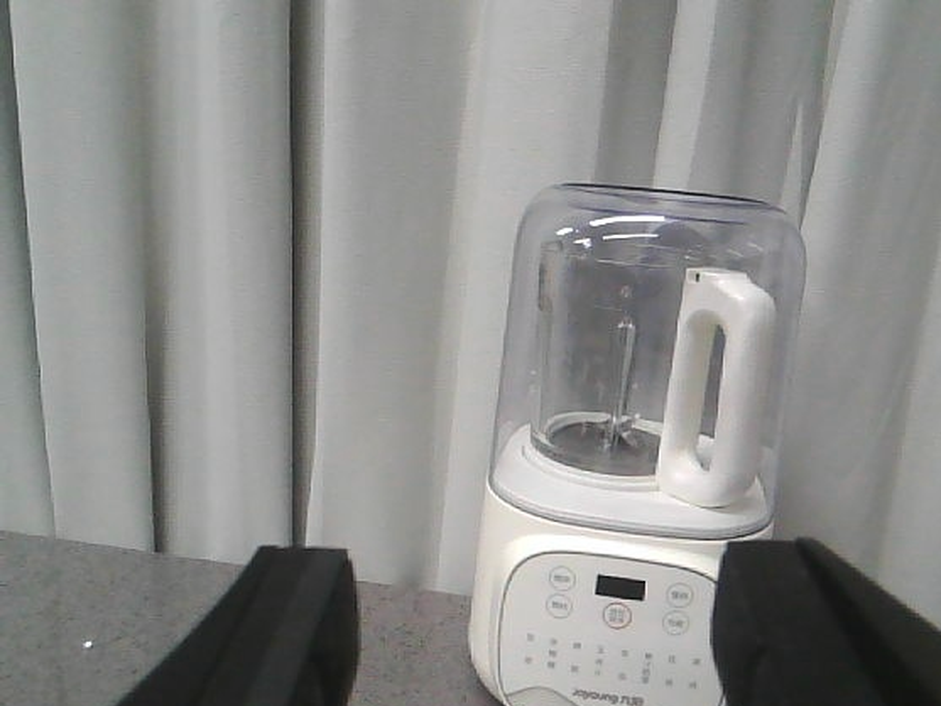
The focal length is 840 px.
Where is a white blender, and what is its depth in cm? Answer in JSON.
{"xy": [610, 662], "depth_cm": 53.5}
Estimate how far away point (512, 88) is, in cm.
64.2
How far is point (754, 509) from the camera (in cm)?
54.9
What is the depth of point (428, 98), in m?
0.675
